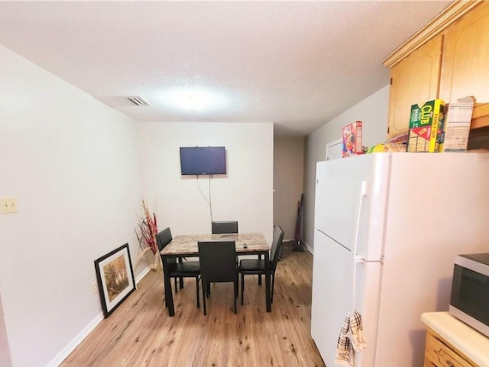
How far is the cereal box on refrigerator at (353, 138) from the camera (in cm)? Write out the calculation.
Edge pixels: (352, 122), (352, 155)
Real size ≈ 23.1 cm
Size in pixels = 155 - 122 = 33 px
Focal length ≈ 220 px
Depth = focal length · real size / size in pixels = 220 · 23.1 / 33 = 154.0 cm
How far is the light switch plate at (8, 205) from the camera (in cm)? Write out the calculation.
Edge pixels: (8, 196), (8, 214)
Real size ≈ 11.9 cm
Size in pixels = 214 - 196 = 18 px
Depth = focal length · real size / size in pixels = 220 · 11.9 / 18 = 145.4 cm
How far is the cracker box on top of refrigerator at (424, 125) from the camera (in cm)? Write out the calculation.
Edge pixels: (428, 100), (423, 152)
Real size ≈ 28.7 cm
Size in pixels = √((428 - 423)² + (152 - 100)²) = 52 px
Depth = focal length · real size / size in pixels = 220 · 28.7 / 52 = 121.4 cm
